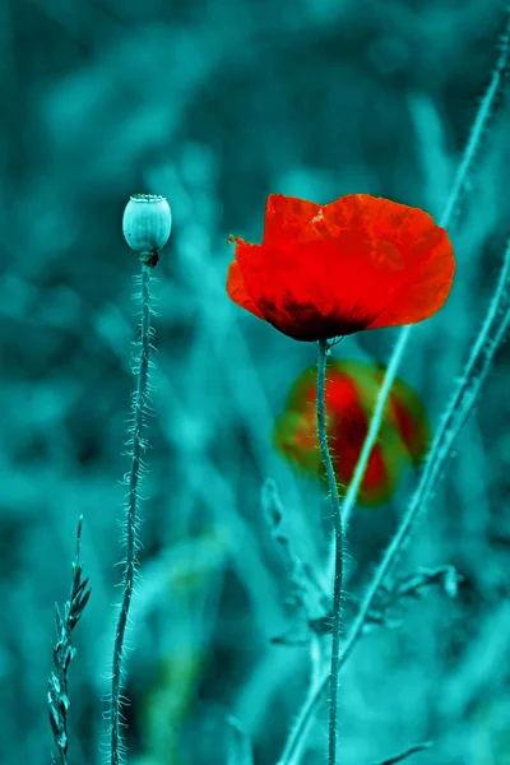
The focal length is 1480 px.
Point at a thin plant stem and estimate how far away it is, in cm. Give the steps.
Position in the image: (133, 505)
Opposite edges: (114, 761), (148, 268)
Size in the image = √((148 - 114)² + (761 - 268)²) = 494 px
Real size ≈ 12.0 cm
Depth = focal length × real size / size in the image = 1480 × 12.0 / 494 = 36.0 cm
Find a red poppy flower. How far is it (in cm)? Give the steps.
Position in the image: (342, 265)
Opposite edges: (230, 273), (454, 260)
Size in the image = √((454 - 230)² + (273 - 260)²) = 224 px
Real size ≈ 6.0 cm
Depth = focal length × real size / size in the image = 1480 × 6.0 / 224 = 39.6 cm
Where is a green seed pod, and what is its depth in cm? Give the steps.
Position in the image: (147, 222)
Opposite edges: (144, 254), (148, 194)
Size in the image = √((148 - 144)² + (254 - 194)²) = 60 px
Real size ≈ 1.5 cm
Depth = focal length × real size / size in the image = 1480 × 1.5 / 60 = 37.0 cm
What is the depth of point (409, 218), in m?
0.406
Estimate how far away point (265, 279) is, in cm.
39.3
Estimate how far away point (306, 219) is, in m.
0.419
